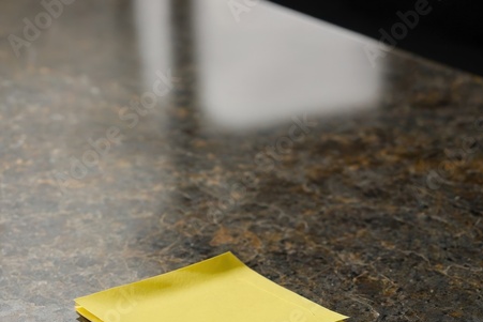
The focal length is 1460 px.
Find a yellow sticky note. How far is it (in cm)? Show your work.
Location: (208, 319)
Opposite edges: (77, 310), (345, 319)
Size in the image = √((345 - 77)² + (319 - 310)²) = 268 px
True size ≈ 10.5 cm
Depth = focal length × true size / size in the image = 1460 × 10.5 / 268 = 57.2 cm
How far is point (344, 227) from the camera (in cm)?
65.4
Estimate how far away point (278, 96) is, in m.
0.802
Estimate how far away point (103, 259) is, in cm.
62.0
